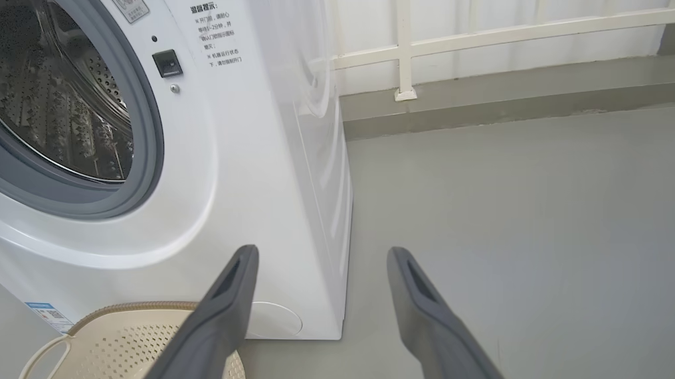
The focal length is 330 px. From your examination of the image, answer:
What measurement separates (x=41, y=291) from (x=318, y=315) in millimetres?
476

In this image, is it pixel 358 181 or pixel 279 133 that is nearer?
pixel 279 133

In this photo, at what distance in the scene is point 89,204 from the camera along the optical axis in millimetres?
399

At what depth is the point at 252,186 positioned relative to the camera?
34.6 centimetres

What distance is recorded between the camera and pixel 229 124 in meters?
0.305

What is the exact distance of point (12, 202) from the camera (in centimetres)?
40.9

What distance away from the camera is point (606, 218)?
2.169 ft

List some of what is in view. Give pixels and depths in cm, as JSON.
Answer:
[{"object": "white railing", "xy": [487, 40], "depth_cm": 99.0}]

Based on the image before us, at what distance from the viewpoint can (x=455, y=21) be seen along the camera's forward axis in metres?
0.983

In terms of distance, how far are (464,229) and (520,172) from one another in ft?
0.818

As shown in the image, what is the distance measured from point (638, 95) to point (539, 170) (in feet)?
1.455

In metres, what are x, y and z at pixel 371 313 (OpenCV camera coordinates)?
(0.061, 0.220, 0.571)

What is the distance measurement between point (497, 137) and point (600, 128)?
261 millimetres

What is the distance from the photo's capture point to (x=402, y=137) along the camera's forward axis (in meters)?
1.080

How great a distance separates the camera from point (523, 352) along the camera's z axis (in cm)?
47.7

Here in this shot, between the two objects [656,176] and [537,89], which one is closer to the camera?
[656,176]

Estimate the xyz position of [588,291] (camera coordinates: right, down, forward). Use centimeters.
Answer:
(41.0, 16.7, 54.1)

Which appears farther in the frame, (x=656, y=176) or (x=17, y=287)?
(x=656, y=176)
